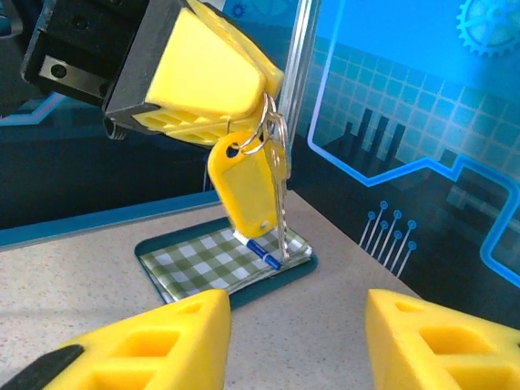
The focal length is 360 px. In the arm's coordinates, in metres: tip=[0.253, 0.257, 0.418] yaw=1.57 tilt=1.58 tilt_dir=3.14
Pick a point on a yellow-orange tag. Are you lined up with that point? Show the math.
Yellow-orange tag: pixel (239, 175)
Spot straight below the gripper: below the image
Offset right in the image ≈ -0.023 m
Offset up in the image ≈ 0.049 m
Image right, in the arm's axes = (cos(yaw), sin(yaw)) = (cos(1.57), sin(1.57)) = (0.001, 1.000)
Image up, in the arm's axes = (-sin(yaw), cos(yaw)) = (-1.000, 0.001)
Move = offset right × image right + offset up × image up = -0.023 × (0.001, 1.000) + 0.049 × (-1.000, 0.001) = (-0.049, -0.023) m
Target = tip + move = (0.253, 0.257) + (-0.049, -0.023) = (0.204, 0.234) m
Distance to move = √((-0.049)² + (-0.023)²) = 0.054 m
Lined up (within 0.02 m)? 0.054 ≥ 0.02, so no
